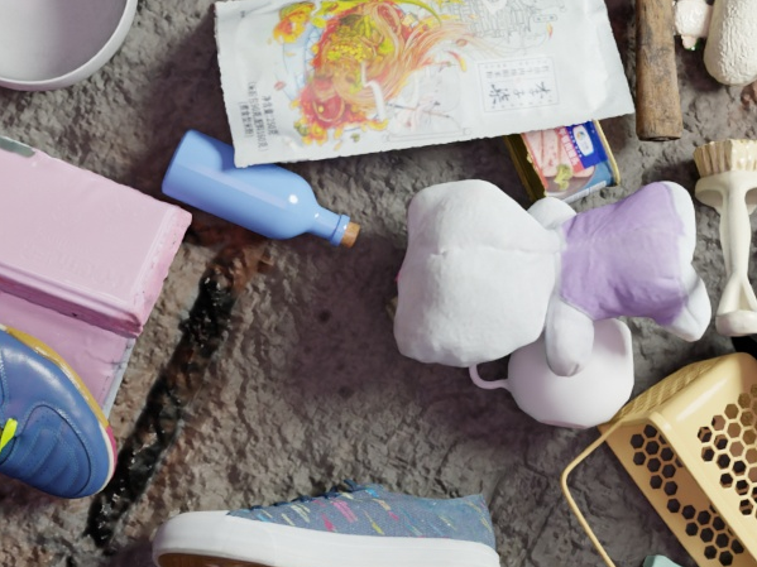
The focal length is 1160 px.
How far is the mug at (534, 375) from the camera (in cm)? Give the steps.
Endpoints: (474, 385), (631, 335)
Actual size ≈ 11.8 cm
Apparent size = √((631 - 474)² + (385 - 335)²) = 165 px
Depth = focal length · actual size / apparent size = 1160 · 11.8 / 165 = 83.0 cm
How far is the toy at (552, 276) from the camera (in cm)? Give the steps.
Endpoints: (396, 280), (703, 282)
Actual size ≈ 20.3 cm
Apparent size = √((703 - 396)² + (282 - 280)²) = 307 px
Depth = focal length · actual size / apparent size = 1160 · 20.3 / 307 = 76.7 cm
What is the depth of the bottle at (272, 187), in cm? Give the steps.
Endpoints: (171, 158), (356, 239)
Actual size ≈ 13.8 cm
Apparent size = √((356 - 171)² + (239 - 158)²) = 202 px
Depth = focal length · actual size / apparent size = 1160 · 13.8 / 202 = 79.2 cm
